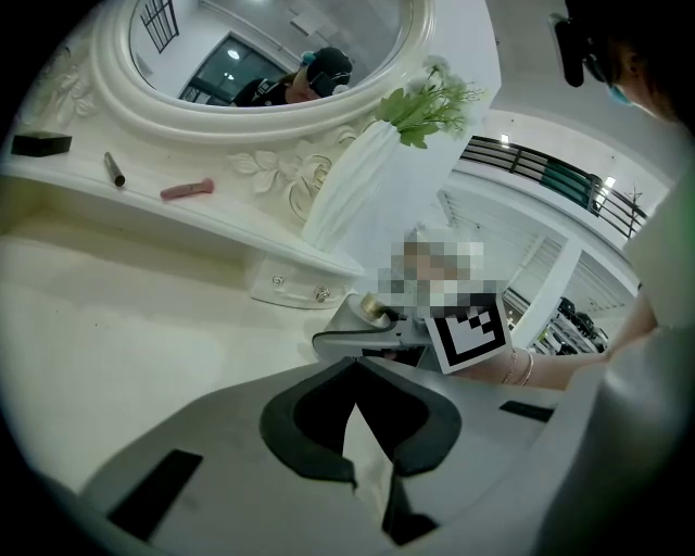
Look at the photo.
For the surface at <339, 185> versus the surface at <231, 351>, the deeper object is the surface at <339, 185>.
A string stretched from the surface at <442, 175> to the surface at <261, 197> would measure 59.6 centimetres.
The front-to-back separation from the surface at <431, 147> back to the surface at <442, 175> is 10.3 centimetres.
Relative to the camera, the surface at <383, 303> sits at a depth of 18.3 centimetres.
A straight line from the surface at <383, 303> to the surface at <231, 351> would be 16.4 centimetres long.
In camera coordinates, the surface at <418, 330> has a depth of 14.0 centimetres.
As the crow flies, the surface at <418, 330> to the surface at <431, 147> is 54.2 centimetres.
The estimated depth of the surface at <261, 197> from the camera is 22.5 centimetres.
